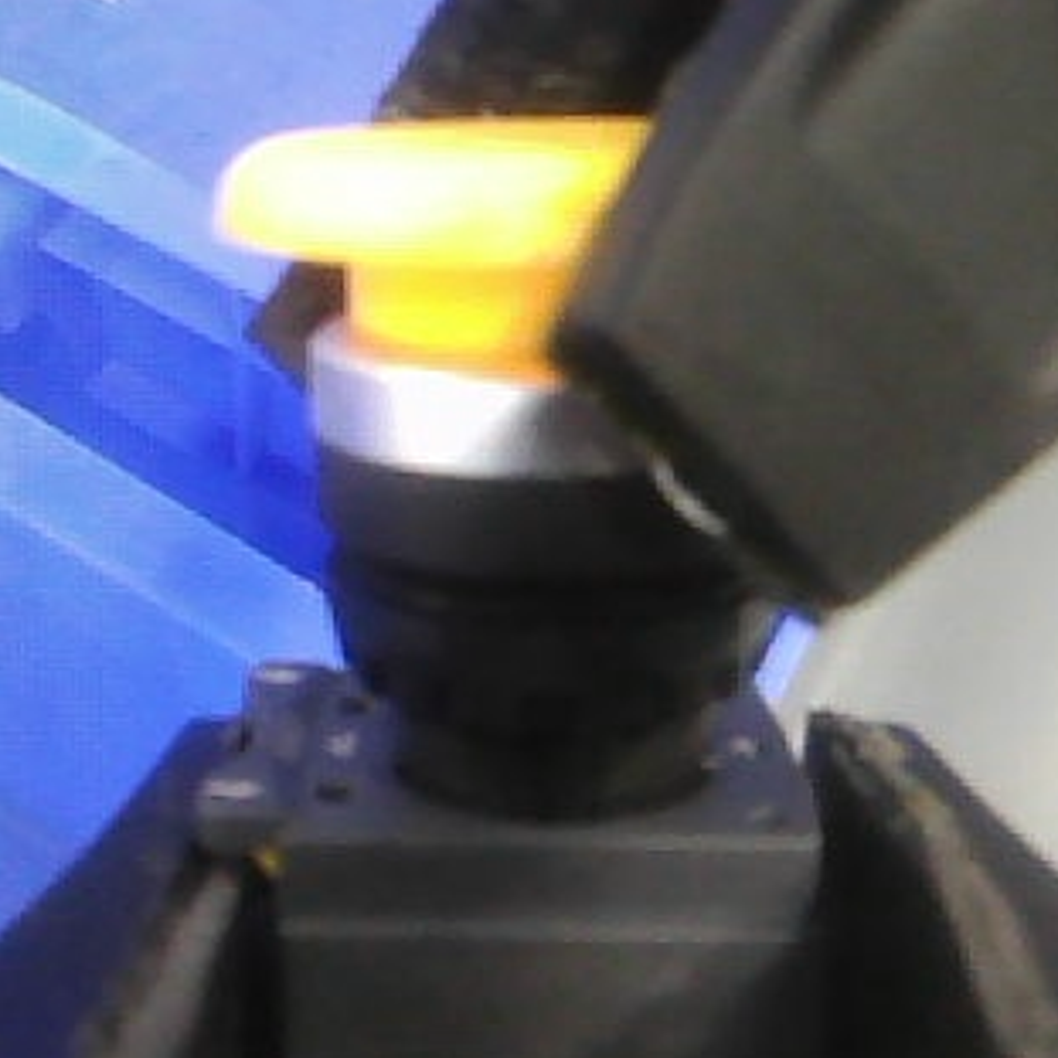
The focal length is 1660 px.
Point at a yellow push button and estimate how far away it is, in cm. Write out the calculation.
Location: (457, 226)
Edge pixels: (432, 124), (432, 362)
Apparent size = 362 − 124 = 238 px
Physical size ≈ 1.3 cm
Depth = focal length × physical size ÷ apparent size = 1660 × 1.3 ÷ 238 = 9.1 cm
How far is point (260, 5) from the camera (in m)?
0.516
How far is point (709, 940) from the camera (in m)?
0.100
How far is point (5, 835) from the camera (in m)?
0.376
